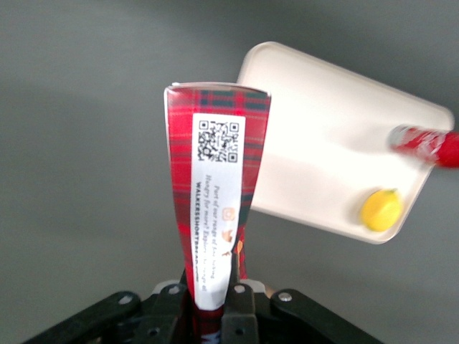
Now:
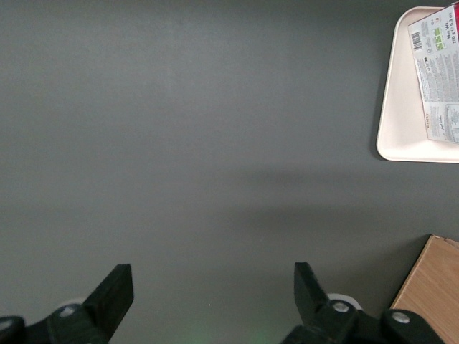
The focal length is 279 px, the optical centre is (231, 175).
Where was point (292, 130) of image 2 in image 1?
[113, 140]
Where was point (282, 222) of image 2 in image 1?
[88, 239]
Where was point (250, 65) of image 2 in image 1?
[72, 50]
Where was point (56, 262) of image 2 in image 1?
out of view
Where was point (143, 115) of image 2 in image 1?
out of view
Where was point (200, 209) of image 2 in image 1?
out of view
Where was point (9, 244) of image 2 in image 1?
out of view
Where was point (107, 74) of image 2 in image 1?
out of view
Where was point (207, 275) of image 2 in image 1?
out of view
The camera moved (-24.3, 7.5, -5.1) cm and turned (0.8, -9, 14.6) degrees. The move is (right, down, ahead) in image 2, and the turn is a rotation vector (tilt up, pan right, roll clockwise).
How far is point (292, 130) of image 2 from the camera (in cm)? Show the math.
Match in image 1: (113, 140)
Lens distortion: small
Without the rotation = (113, 140) rotated by (-0.8, 9, -14.6) degrees = (157, 169)
Disparity in x = 157 - 292 = -135 px
Pixels from centre = 157 - 231 = -74 px
Depth = (focal length * move right - pixels from centre * move ahead) / disparity = (279 * (-24.3) - (-74) * (-5.1)) / (-135) = (-6779.7 - 377.4) / (-135) = -7157.1 / (-135) = 53.0 cm
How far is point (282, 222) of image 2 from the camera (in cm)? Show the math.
Match in image 1: (88, 239)
Lens distortion: small
Without the rotation = (88, 239) rotated by (-0.8, 9, -14.6) degrees = (158, 266)
Disparity in x = 158 - 282 = -124 px
Pixels from centre = 158 - 231 = -73 px
Depth = (focal length * move right - pixels from centre * move ahead) / disparity = (279 * (-24.3) - (-73) * (-5.1)) / (-124) = (-6779.7 - 372.3) / (-124) = -7152 / (-124) = 57.7 cm
